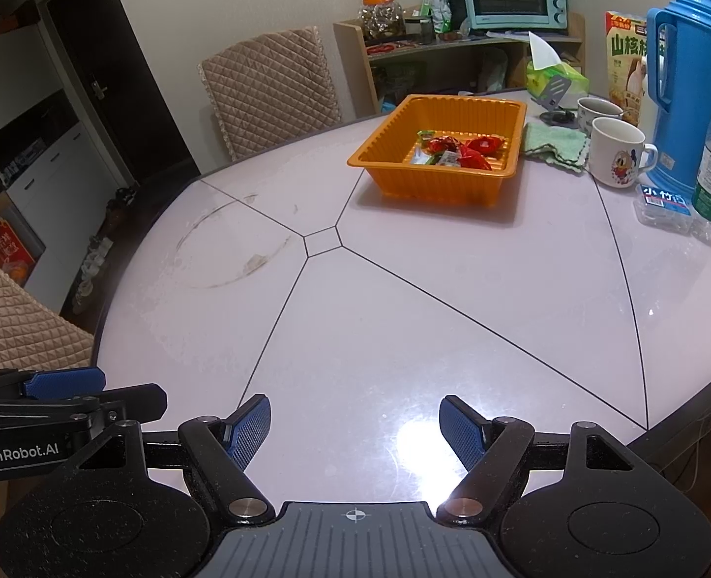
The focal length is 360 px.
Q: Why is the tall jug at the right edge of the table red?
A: It isn't red; it's blue.
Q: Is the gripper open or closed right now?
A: The gripper is open, with a wide gap between its two fingers.
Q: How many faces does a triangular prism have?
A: Five faces.
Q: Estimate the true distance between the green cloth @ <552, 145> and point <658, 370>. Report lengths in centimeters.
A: The actual distance between the green cloth @ <552, 145> and point <658, 370> is close to 36.2 cm.
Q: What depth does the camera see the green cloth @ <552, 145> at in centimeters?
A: In camera coordinates, the green cloth @ <552, 145> has a depth of 46.7 cm.
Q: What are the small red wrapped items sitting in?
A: They are inside the orange plastic basket on the table.
